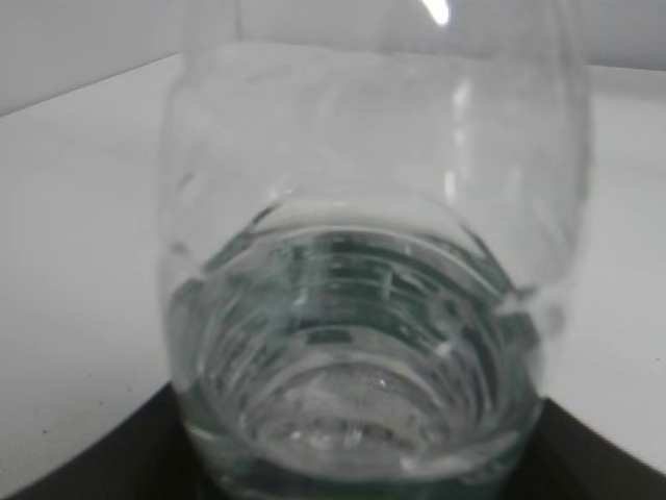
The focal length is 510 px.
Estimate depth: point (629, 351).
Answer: 19.3 centimeters
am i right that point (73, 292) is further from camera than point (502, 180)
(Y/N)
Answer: N
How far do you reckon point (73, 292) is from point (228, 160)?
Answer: 15.8 centimeters
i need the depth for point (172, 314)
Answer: 21.4 centimeters
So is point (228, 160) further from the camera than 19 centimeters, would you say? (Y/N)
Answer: Y
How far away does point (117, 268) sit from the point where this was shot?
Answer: 23.4 centimeters
